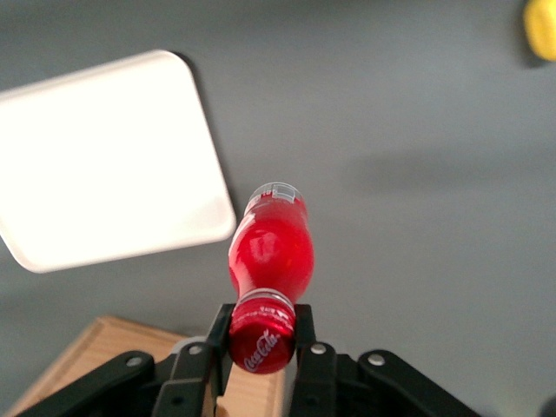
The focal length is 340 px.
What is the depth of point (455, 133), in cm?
43.6
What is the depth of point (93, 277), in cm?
54.9
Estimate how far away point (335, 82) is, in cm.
42.2
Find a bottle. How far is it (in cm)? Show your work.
Position in the image: (271, 258)
Endpoints: (231, 278), (310, 278)
Apparent size = 310 - 231 = 79 px
Real size ≈ 4.2 cm
Distance from the camera = focal length × real size / apparent size = 340 × 4.2 / 79 = 18.1 cm
